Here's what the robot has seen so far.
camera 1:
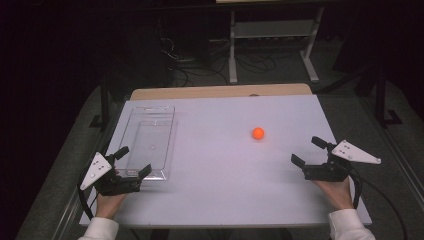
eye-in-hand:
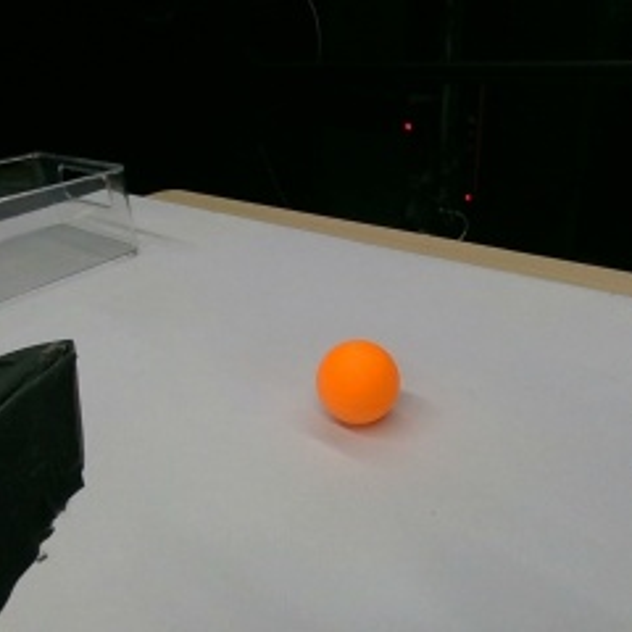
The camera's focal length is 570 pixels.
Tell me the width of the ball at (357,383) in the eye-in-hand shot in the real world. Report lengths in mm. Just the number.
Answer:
39
